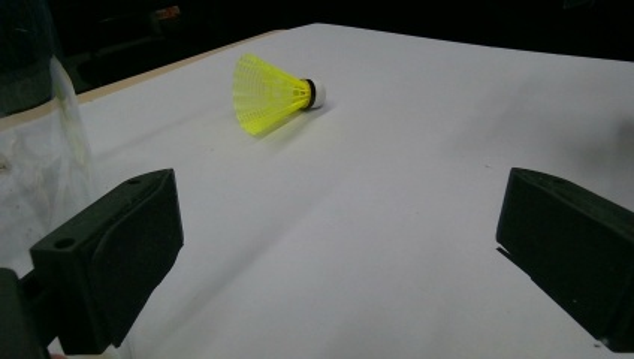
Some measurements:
Relative to the camera, the spot at pixel 394,165 sits at a depth of 236 mm.
Relative to the camera, the spot at pixel 385,126 sits at a depth of 281 mm.
Relative to the camera, the spot at pixel 183,255 sits at a depth of 178 mm.
Relative to the camera, the spot at pixel 486,319 sits at a depth of 143 mm.
